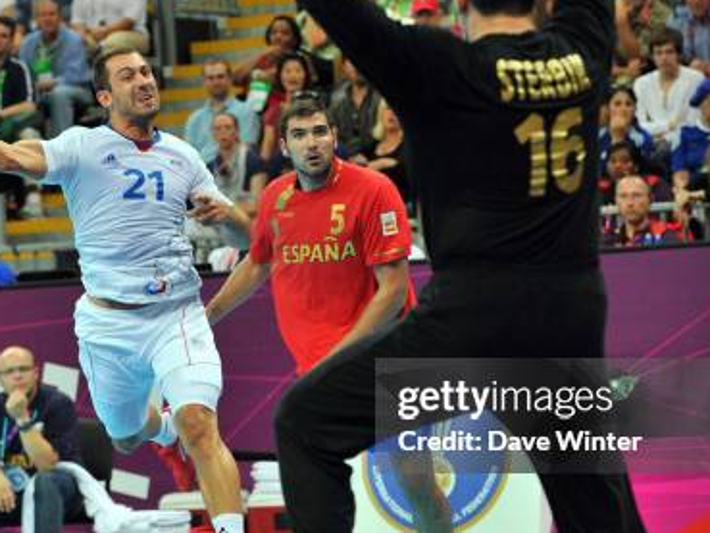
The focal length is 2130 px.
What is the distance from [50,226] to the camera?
65.1 ft

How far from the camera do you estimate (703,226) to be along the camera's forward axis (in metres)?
15.3

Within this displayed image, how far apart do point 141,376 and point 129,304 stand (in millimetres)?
381

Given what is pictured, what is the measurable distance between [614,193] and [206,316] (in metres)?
5.78

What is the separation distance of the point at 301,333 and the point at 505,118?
4022mm

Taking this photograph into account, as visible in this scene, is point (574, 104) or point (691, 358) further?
point (691, 358)

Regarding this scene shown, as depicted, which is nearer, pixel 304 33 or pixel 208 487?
pixel 208 487

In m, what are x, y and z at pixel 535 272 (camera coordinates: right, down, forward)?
(0.56, 0.02, 6.65)

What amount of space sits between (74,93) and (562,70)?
13.5 m

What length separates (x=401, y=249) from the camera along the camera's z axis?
10.3 m

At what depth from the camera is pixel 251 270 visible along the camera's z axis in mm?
10863

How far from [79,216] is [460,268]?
4.96 metres

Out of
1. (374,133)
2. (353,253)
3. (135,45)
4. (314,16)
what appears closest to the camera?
(314,16)

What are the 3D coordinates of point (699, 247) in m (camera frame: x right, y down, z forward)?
(2.31, -0.13, 14.38)

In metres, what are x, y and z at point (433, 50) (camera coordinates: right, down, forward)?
(0.25, -0.67, 6.67)

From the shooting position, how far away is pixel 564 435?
6.82 metres

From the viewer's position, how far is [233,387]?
51.3 ft

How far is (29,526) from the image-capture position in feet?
48.3

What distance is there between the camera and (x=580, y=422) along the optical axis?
689 centimetres

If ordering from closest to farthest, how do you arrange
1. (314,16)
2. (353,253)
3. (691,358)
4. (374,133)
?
(314,16), (353,253), (691,358), (374,133)

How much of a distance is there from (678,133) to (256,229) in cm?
637

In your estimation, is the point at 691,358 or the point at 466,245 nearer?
the point at 466,245

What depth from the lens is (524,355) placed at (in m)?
6.64
